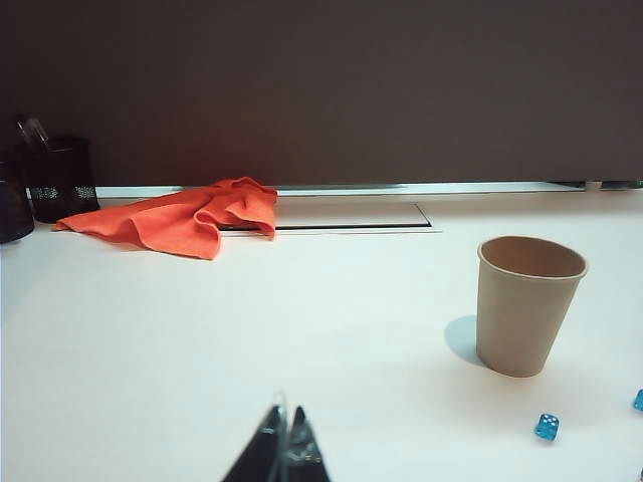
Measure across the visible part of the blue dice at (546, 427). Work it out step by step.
Actual span ≈ 1.6 cm
Opposite edges: (543, 438), (551, 415)
Apparent span = √((551 - 543)² + (438 - 415)²) = 24 px
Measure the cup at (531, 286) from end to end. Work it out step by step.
Actual span ≈ 10.8 cm
Opposite edges: (530, 376), (533, 238)
Apparent span = √((533 - 530)² + (376 - 238)²) = 138 px
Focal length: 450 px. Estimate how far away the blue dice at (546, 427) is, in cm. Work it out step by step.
Depth = focal length · actual span / apparent span = 450 · 1.6 / 24 = 30.0 cm
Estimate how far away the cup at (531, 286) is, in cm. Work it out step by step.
Depth = focal length · actual span / apparent span = 450 · 10.8 / 138 = 35.2 cm
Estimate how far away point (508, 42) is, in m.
0.64
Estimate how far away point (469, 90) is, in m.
0.66
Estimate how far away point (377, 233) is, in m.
0.60
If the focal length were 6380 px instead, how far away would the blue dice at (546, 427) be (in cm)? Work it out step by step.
Depth = focal length · actual span / apparent span = 6380 · 1.6 / 24 = 425.3 cm
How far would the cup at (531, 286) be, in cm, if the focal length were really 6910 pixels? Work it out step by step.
Depth = focal length · actual span / apparent span = 6910 · 10.8 / 138 = 540.8 cm
